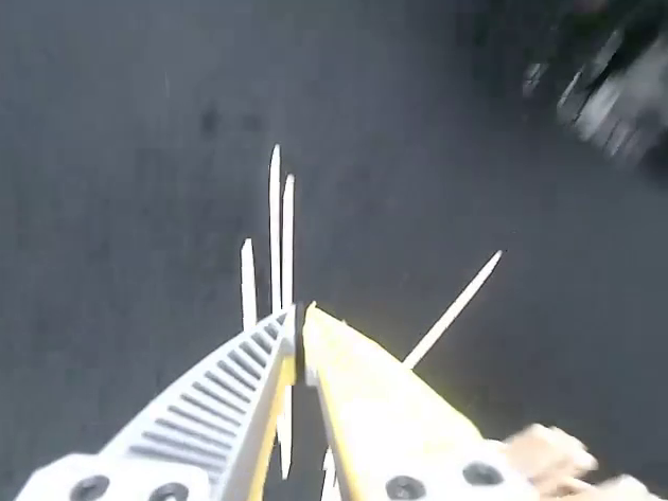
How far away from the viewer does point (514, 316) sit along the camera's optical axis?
0.38 m

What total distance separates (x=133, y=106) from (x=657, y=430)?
18.76 inches

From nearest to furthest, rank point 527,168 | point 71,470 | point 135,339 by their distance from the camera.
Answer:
point 71,470 → point 135,339 → point 527,168

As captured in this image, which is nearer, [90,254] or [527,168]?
[90,254]

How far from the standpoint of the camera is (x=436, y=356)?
0.36 m

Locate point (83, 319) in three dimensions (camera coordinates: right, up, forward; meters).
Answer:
(-0.166, -0.046, 0.318)

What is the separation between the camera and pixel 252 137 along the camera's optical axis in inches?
14.90

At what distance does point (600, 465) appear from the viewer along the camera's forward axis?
363mm

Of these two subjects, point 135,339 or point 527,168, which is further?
point 527,168

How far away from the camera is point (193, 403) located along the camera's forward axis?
0.09m

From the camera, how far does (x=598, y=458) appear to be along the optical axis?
36.5 centimetres

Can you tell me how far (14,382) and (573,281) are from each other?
16.26 inches

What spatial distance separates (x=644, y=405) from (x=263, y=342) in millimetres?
387

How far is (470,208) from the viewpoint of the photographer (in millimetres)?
401

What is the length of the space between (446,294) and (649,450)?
19.5 cm

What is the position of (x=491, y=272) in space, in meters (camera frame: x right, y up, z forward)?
(0.126, -0.018, 0.389)

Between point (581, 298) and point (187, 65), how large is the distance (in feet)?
1.21

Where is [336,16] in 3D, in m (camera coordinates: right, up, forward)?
(0.002, 0.207, 0.426)

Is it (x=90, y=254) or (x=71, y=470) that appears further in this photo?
(x=90, y=254)

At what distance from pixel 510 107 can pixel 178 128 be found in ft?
0.95

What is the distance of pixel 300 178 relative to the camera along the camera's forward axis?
14.87 inches

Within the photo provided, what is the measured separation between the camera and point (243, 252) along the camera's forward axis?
0.35 meters

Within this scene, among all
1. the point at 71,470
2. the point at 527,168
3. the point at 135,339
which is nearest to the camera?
the point at 71,470
